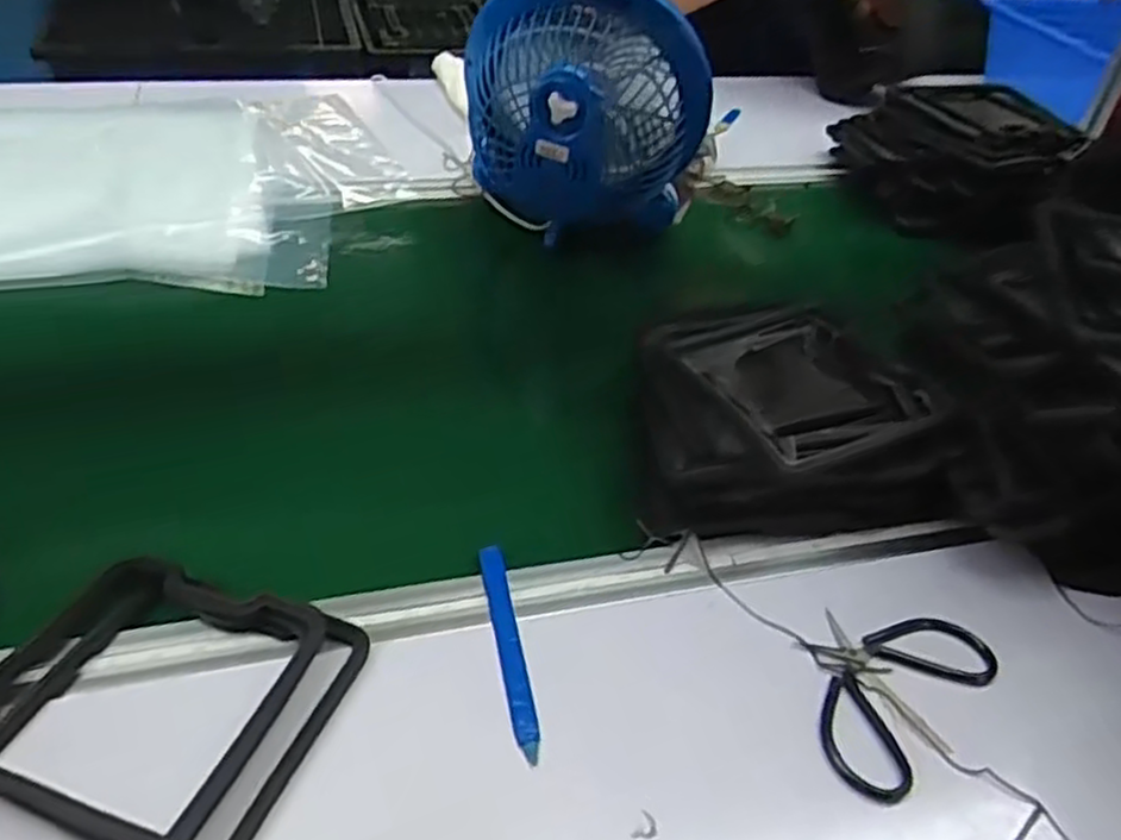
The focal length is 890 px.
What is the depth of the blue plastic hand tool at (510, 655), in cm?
52.7
